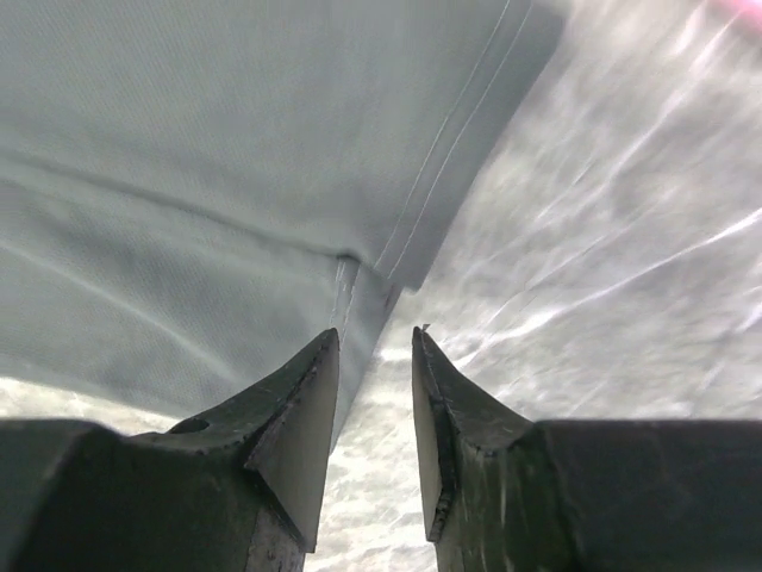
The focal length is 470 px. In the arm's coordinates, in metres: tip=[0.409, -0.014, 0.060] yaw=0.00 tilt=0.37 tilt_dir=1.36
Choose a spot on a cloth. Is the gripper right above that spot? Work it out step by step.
Cloth: at (233, 175)
Where the gripper would land: (369, 271)
Gap right in the image ~ -0.047 m
Gap up in the image ~ 0.042 m
Image right, in the arm's axes = (cos(yaw), sin(yaw)) = (cos(0.00), sin(0.00)) = (1.000, 0.000)
Image up, in the arm's axes = (-sin(yaw), cos(yaw)) = (0.000, 1.000)
Move = gap right * image right + gap up * image up = -0.047 * (1.000, 0.000) + 0.042 * (0.000, 1.000) = (-0.047, 0.042) m
New position = tip + move = (0.409, -0.014) + (-0.047, 0.042) = (0.362, 0.028) m
Length of the move = sqrt((-0.047)**2 + 0.042**2) = 0.063 m
Lined up (within 0.02 m)? 0.063 >= 0.02, so no
